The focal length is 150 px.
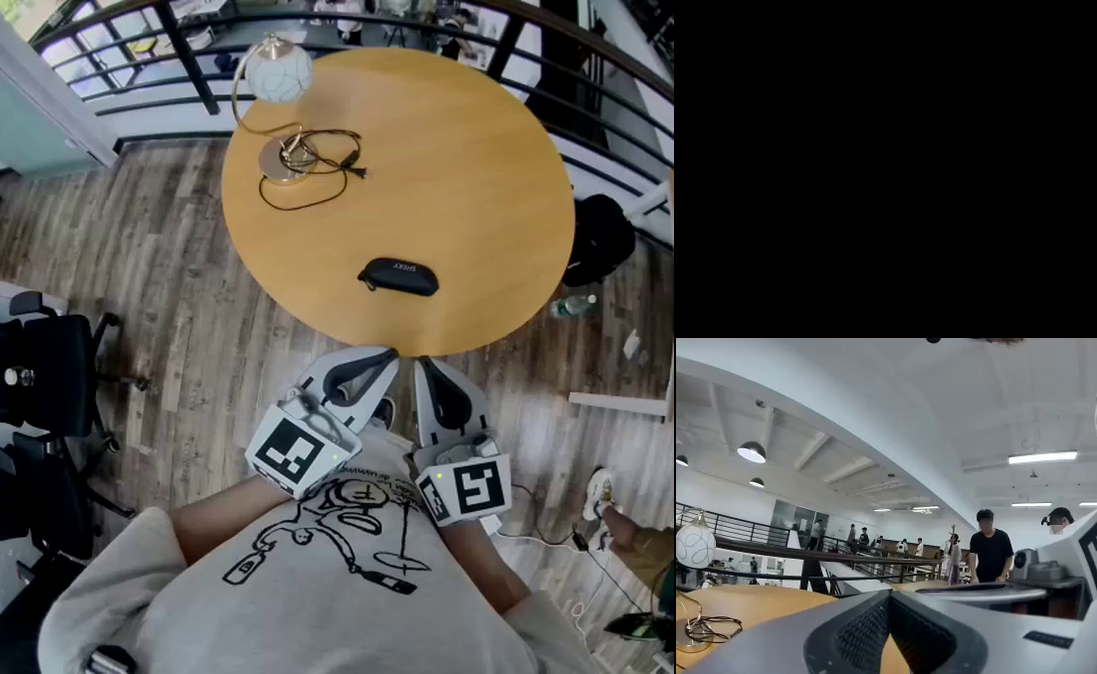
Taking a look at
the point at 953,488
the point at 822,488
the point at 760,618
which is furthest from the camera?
the point at 822,488

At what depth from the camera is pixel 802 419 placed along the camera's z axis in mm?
1218

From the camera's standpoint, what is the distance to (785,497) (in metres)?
5.05

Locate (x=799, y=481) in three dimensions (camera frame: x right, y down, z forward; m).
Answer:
(-3.472, -1.023, 5.483)

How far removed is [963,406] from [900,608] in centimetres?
299.7

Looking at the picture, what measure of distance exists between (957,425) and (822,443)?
335.7cm

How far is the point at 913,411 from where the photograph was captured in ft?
7.47

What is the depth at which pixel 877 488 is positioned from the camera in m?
5.54

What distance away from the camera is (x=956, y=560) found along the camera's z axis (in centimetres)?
243.8

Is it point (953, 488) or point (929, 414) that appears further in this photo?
point (953, 488)

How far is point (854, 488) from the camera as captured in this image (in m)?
6.19

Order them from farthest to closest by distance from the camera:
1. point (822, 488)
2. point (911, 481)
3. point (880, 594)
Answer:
1. point (822, 488)
2. point (911, 481)
3. point (880, 594)

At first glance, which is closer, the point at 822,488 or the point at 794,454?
the point at 794,454

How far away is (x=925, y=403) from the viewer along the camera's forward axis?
2.26 meters

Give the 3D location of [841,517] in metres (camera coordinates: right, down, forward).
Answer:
(-1.890, 0.469, 6.170)

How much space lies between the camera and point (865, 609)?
0.242ft

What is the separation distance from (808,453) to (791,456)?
2.855 feet

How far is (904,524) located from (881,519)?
978 millimetres

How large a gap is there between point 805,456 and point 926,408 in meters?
3.97

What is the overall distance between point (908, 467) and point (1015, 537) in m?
4.70

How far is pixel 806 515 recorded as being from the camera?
5.74 m

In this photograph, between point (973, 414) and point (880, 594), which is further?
point (973, 414)

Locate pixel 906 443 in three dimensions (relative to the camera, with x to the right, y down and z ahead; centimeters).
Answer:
(28.2, -88.7, 206.7)
